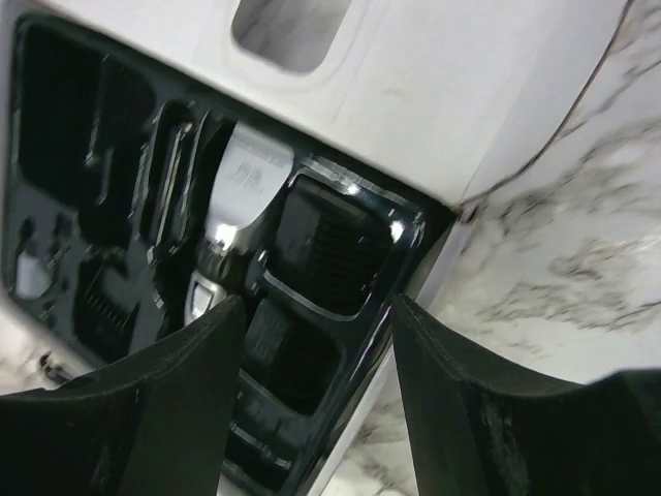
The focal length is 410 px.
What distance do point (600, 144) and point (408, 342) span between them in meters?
0.13

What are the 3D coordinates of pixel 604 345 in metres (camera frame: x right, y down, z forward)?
(0.125, 0.044, 0.184)

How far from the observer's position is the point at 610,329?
0.597 feet

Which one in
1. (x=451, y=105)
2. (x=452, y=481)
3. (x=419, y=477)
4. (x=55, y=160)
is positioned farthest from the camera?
(x=55, y=160)

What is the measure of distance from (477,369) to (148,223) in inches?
7.83

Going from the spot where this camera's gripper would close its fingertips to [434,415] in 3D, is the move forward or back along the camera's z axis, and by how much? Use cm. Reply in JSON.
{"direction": "back", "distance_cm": 6.4}

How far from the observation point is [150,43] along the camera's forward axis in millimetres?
180

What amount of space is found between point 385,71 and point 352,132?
2.5 centimetres

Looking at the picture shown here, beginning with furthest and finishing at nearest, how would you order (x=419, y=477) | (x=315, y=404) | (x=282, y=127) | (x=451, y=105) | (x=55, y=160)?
(x=55, y=160), (x=315, y=404), (x=282, y=127), (x=451, y=105), (x=419, y=477)

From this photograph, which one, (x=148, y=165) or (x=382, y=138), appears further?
(x=148, y=165)

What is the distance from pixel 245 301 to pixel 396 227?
8.9cm

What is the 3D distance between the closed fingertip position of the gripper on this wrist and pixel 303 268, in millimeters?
38

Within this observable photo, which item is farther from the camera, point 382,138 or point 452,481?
point 382,138

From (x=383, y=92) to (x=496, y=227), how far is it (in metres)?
0.09

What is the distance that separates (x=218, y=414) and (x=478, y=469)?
2.90 inches

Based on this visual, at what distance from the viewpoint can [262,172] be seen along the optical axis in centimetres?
18.6

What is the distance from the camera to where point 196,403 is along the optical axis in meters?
0.09

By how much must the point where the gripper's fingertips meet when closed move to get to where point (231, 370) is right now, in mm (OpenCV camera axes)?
(-26, 18, -22)

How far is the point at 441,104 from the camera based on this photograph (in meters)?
0.15

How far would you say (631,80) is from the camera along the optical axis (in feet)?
0.52

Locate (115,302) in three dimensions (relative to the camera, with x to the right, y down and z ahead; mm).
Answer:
(-135, 32, 249)

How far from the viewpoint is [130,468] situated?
0.215ft

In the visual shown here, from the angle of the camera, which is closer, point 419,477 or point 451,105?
point 419,477

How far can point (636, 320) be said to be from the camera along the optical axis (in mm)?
177

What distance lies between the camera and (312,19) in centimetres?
20.6

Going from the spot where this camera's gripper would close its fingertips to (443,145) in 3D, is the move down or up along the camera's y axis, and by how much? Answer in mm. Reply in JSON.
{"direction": "up", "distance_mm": 58}

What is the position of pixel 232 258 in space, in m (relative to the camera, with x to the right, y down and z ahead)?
(-0.050, 0.004, 0.201)
